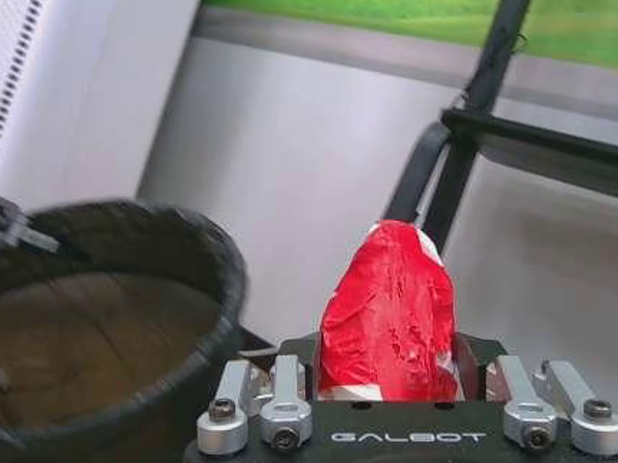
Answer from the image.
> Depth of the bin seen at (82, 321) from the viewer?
48.3cm
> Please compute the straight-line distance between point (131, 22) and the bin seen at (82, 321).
72.6cm
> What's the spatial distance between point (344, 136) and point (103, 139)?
46.9cm
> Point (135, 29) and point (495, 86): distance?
65.2cm
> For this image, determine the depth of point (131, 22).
103.4cm
